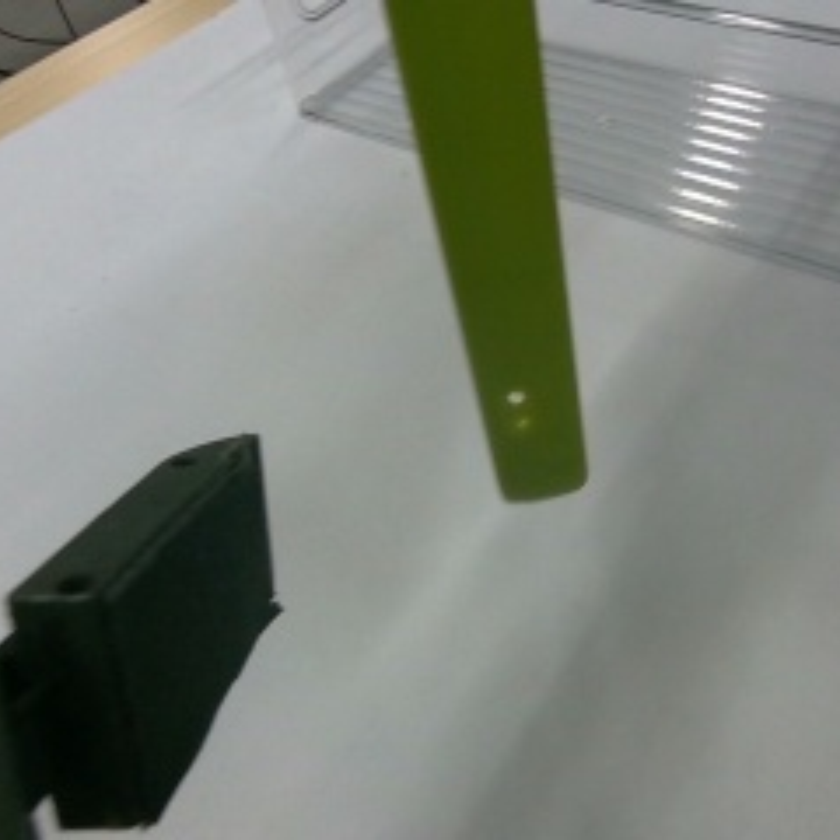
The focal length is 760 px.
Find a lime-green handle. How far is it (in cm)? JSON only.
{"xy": [463, 40], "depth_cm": 8.0}
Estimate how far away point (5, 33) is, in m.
1.788
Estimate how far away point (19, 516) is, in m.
0.212
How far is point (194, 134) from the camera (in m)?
0.327
